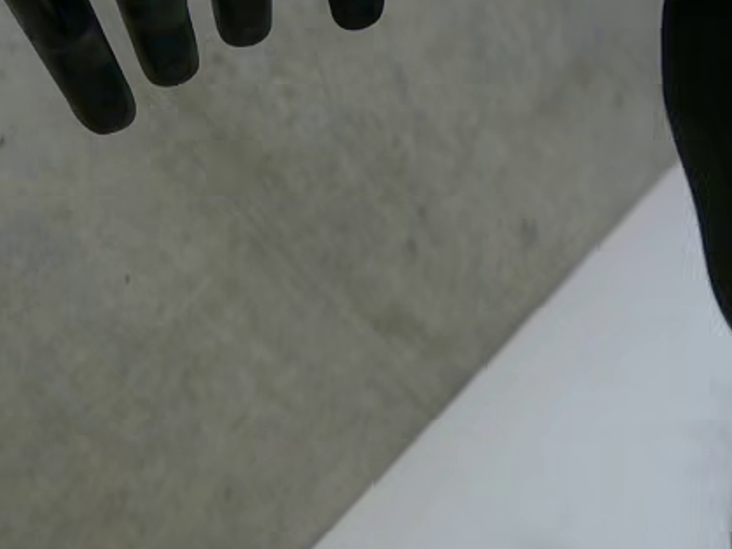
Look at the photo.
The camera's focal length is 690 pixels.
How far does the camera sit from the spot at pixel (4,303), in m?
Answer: 0.632 meters
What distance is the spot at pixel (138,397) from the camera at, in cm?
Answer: 65.6 centimeters
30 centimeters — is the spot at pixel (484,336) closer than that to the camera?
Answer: no
